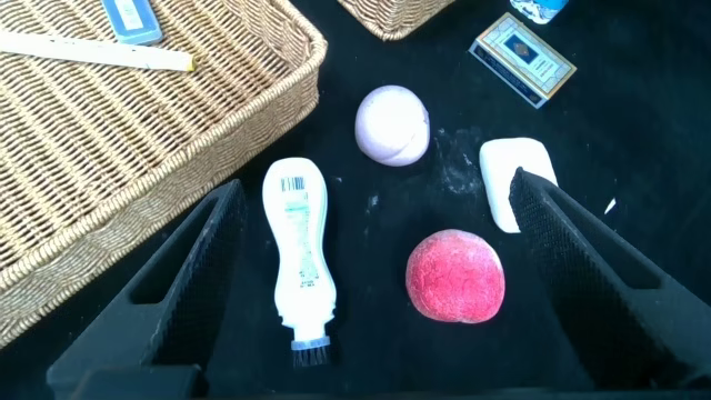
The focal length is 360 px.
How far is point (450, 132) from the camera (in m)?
0.347
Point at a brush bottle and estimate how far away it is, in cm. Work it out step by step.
Position in the image: (298, 250)
Opposite edges: (291, 158), (308, 349)
Span in the image = sqrt((308 - 291)^2 + (349 - 158)^2) = 192 px
Real span: about 13.6 cm
Depth = focal length * real span / span in the image = 360 * 13.6 / 192 = 25.5 cm
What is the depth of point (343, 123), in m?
0.332
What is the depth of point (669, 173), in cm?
37.0
